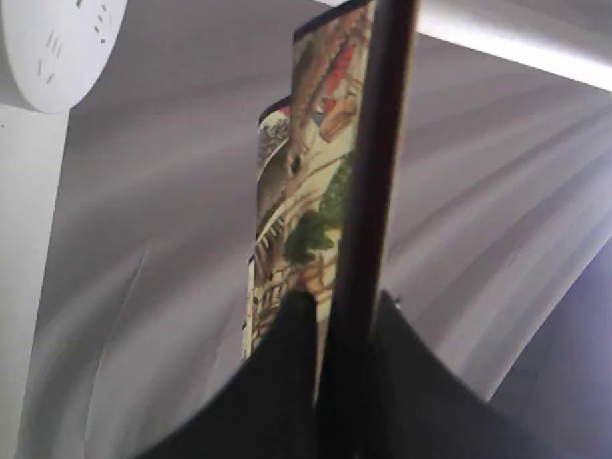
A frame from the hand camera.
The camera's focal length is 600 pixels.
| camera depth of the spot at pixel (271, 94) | 3.8 feet |
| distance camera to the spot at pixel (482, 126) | 4.0 feet |
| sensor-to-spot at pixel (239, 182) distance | 4.0 feet |
